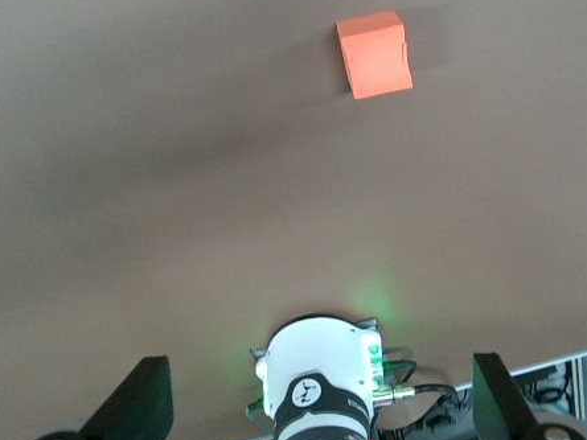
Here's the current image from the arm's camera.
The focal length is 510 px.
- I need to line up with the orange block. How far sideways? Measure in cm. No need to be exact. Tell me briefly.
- 3 centimetres to the right.
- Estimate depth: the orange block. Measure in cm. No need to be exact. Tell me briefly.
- Looks like 48 centimetres.
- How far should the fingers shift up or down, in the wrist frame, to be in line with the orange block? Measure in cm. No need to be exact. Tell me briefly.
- 13 centimetres up relative to the gripper axis.
